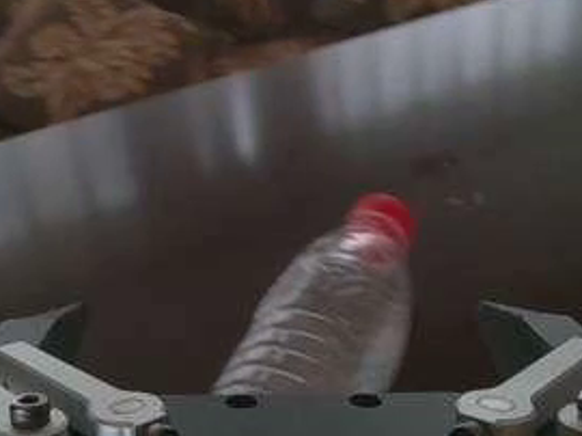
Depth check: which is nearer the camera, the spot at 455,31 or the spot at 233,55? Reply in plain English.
The nearer one is the spot at 455,31.
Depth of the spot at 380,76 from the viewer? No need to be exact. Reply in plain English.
It's 64 cm away.
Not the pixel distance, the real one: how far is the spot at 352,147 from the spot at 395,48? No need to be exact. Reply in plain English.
Roughly 15 cm in a straight line.
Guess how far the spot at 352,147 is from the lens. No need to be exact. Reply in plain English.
It's 57 cm away.
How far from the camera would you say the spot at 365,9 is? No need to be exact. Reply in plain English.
Roughly 154 cm from the viewpoint.
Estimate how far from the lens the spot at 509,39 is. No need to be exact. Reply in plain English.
Approximately 67 cm.
